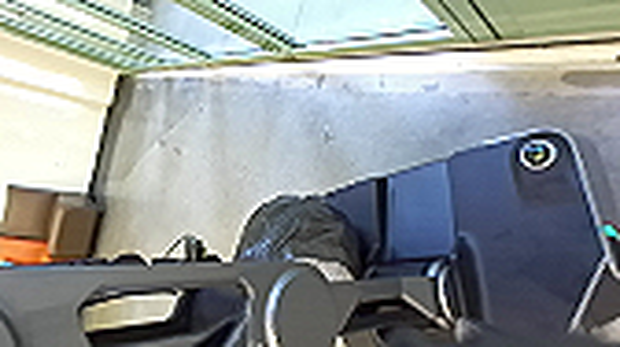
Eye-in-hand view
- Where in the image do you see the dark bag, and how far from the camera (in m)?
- x=300, y=230, 0.58 meters
